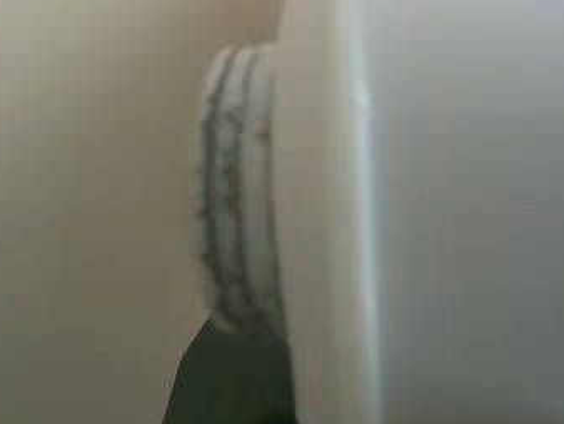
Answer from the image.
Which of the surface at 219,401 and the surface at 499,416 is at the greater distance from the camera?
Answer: The surface at 219,401
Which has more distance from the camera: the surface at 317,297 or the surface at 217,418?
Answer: The surface at 217,418
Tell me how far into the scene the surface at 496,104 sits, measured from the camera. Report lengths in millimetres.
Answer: About 43 millimeters
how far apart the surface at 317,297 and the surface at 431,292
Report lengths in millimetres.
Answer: About 7 millimeters
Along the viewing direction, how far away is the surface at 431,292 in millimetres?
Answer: About 41 millimeters
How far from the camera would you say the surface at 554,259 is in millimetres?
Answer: About 43 millimeters
